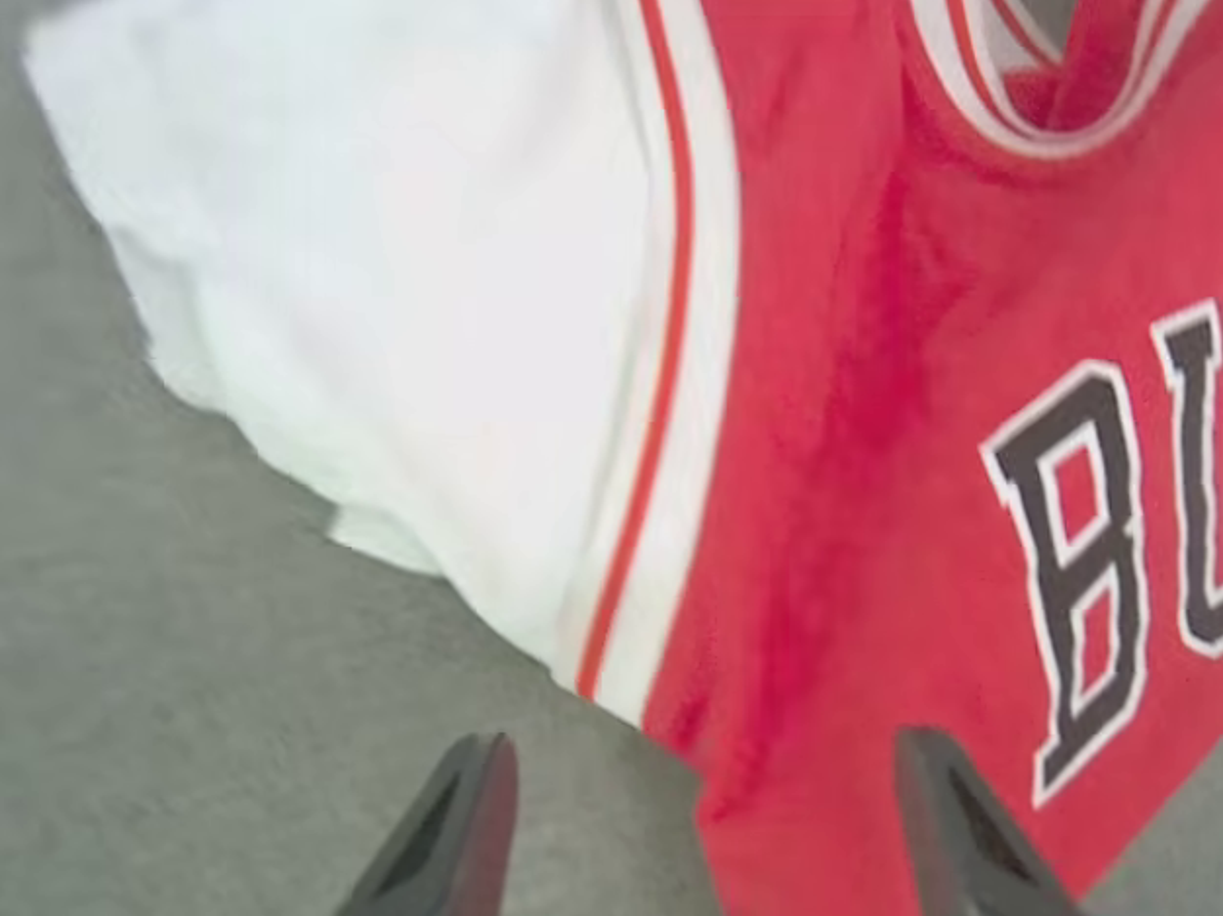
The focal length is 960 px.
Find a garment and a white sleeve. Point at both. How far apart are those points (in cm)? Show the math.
Garment: at (887, 368), depth ≈ 19.3 cm
White sleeve: at (340, 120), depth ≈ 17.1 cm
Gap across the image ≈ 10.9 cm
Depth gap = 19.3 − 17.1 = 2.2 cm
Distance = √(gap across the image² + depth gap²) = √(10.9² + 2.2²) = 11.1 cm
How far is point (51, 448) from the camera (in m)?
0.162
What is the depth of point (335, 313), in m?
0.168
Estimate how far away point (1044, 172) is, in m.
0.196
